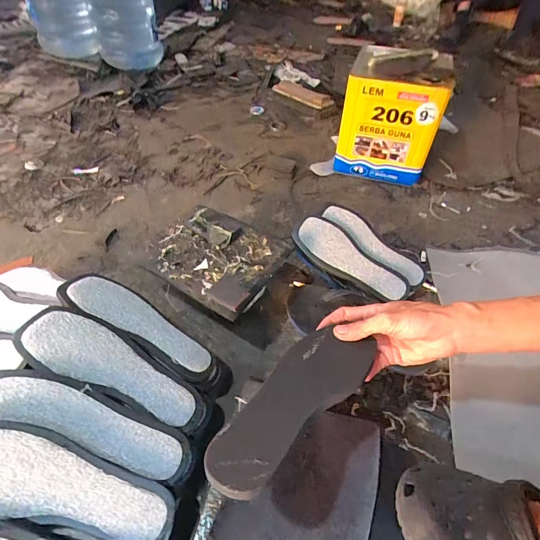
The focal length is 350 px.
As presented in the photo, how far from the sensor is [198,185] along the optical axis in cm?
85.8

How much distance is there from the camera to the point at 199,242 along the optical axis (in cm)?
61.7

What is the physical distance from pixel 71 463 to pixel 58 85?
4.278ft

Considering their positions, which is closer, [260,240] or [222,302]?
[222,302]

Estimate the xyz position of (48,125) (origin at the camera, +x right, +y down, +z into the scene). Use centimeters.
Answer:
(-66.7, -43.4, 104.4)

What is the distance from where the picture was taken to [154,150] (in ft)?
3.261

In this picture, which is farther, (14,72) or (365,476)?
(14,72)

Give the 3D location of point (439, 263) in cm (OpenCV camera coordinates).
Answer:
(36.2, -1.3, 73.9)

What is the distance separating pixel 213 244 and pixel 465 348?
0.409 metres

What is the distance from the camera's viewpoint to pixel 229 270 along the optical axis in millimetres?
581

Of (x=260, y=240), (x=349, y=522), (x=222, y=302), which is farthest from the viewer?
(x=260, y=240)

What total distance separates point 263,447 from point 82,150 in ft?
3.266

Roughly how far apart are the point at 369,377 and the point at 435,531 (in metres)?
0.159

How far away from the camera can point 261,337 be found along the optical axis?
620 millimetres

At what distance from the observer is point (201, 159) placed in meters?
0.960

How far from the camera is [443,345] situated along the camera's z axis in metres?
0.406

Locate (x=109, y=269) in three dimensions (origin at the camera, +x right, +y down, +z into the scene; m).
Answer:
(-0.329, -0.001, 0.711)

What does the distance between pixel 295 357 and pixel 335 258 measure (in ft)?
0.977

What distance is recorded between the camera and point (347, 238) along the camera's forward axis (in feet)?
2.229

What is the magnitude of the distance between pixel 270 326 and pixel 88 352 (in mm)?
304

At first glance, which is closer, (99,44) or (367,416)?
(367,416)

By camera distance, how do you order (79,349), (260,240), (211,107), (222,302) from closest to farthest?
1. (79,349)
2. (222,302)
3. (260,240)
4. (211,107)

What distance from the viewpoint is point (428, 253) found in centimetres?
76.9
